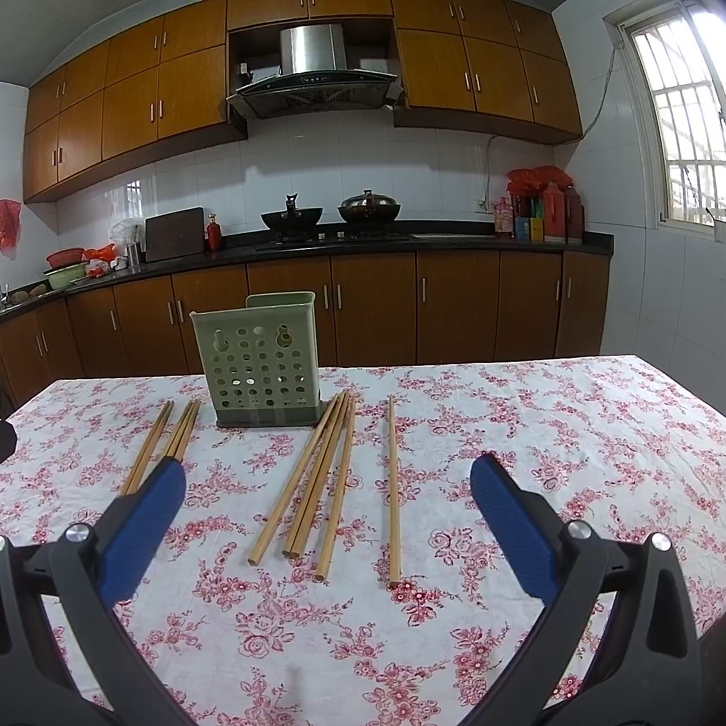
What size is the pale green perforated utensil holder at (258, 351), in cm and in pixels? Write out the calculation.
Physical size ~ 15.4 cm
Edge pixels: (251, 295), (261, 426)
Size in the image = sqrt((261 - 251)**2 + (426 - 295)**2) = 131 px
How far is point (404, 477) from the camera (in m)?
0.296
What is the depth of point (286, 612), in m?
0.177
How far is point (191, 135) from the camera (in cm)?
143.1
